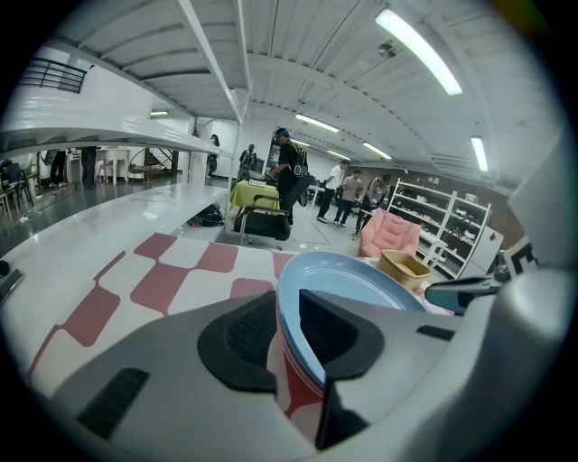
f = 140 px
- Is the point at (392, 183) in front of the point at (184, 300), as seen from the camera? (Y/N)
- N
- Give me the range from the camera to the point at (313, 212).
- 4.21 m
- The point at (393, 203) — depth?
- 3.97 m
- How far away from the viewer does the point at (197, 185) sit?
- 1.42 m
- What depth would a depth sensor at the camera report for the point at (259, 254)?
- 0.28 m
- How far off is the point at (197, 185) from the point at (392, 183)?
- 5.76 m
